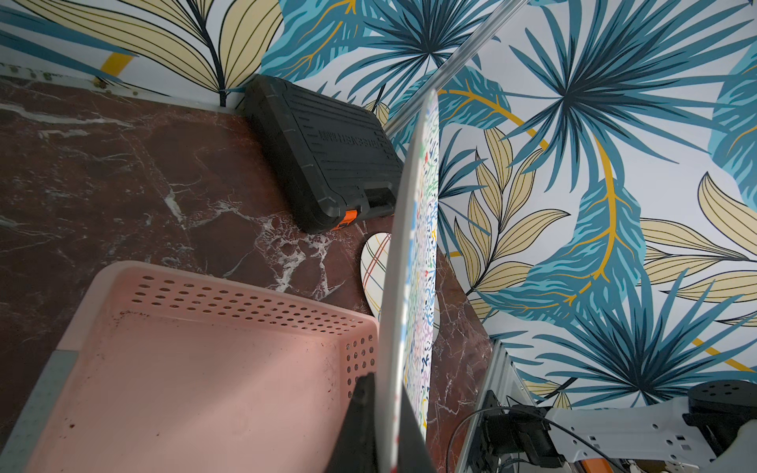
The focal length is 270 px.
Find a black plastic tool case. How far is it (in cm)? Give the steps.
Position in the image: (329, 151)
Edges: (299, 86), (361, 219)
Size in the image = sqrt((361 - 299)^2 + (219 - 86)^2) = 147 px
True size: about 27.5 cm
Depth = focal length * true size / size in the image = 270 * 27.5 / 147 = 50.5 cm
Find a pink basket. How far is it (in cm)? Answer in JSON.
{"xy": [217, 370], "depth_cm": 28.7}
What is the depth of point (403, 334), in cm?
7.0
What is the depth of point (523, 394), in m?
0.78
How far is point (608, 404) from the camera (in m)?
0.71
